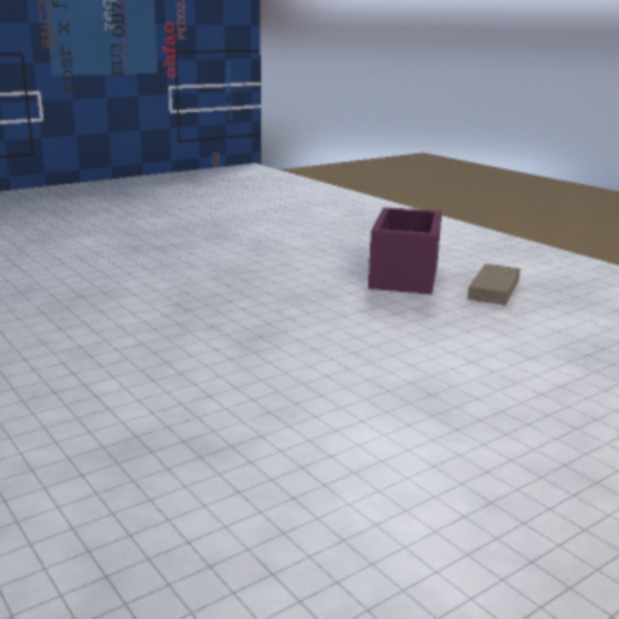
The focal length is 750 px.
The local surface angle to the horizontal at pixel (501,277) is 1 deg.
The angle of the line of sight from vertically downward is 69 deg.
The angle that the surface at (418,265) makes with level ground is 90 deg.
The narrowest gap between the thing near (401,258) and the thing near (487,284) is 3.0 centimeters.
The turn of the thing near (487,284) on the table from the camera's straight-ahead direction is 22 deg.
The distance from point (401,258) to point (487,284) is 7.6 centimeters.
